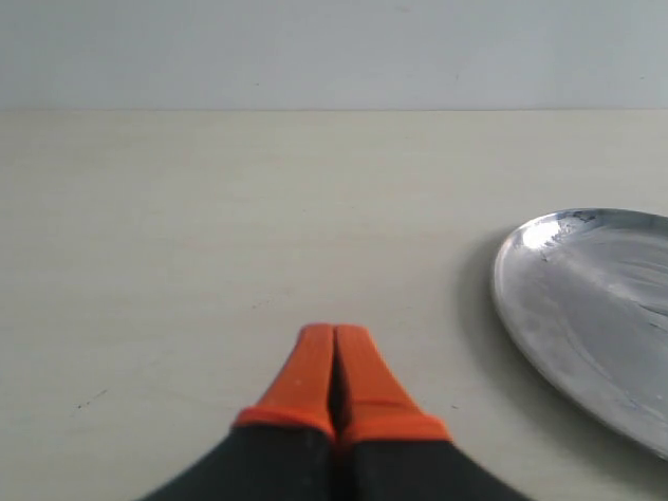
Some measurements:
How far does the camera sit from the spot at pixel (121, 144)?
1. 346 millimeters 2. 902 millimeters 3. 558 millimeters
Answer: 3.
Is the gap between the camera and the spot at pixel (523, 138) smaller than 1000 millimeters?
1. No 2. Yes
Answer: 2.
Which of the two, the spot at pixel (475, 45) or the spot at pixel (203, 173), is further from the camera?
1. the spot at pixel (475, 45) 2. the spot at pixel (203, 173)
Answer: 1.
